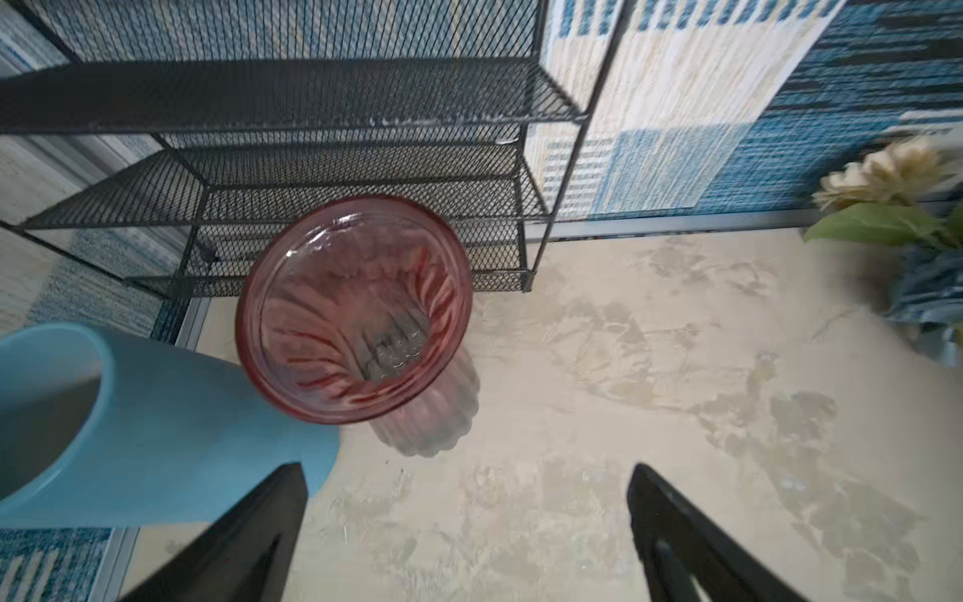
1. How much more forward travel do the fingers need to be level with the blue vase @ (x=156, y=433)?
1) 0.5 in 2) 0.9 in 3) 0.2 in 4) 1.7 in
4
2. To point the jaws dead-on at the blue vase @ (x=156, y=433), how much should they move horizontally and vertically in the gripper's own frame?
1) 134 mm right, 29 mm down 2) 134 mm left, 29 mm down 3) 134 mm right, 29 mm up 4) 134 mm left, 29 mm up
2
